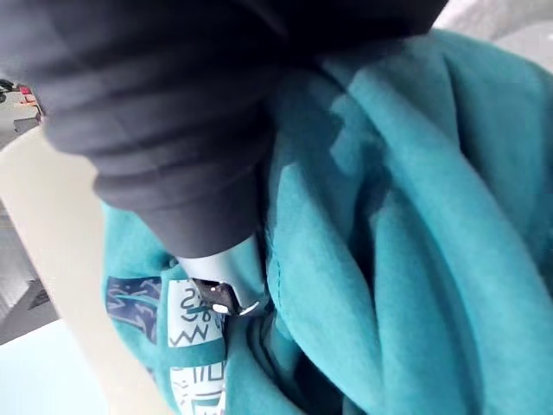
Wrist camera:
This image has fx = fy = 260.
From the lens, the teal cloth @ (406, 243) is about 5 cm away.
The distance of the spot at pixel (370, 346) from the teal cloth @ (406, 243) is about 2 cm.
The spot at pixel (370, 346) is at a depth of 5 cm.
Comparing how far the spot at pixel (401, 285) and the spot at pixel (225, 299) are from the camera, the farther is the spot at pixel (225, 299).
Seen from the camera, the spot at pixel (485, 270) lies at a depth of 5 cm.
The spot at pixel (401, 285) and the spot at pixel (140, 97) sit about 6 cm from each other.
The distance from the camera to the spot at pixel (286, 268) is 6 cm.
